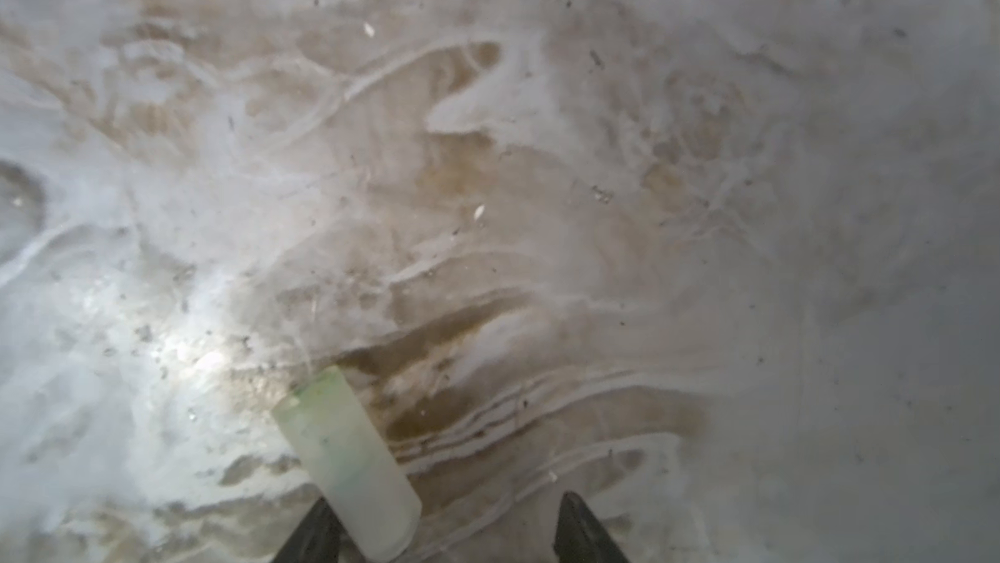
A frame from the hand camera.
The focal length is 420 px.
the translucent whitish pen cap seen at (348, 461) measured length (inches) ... 1.7
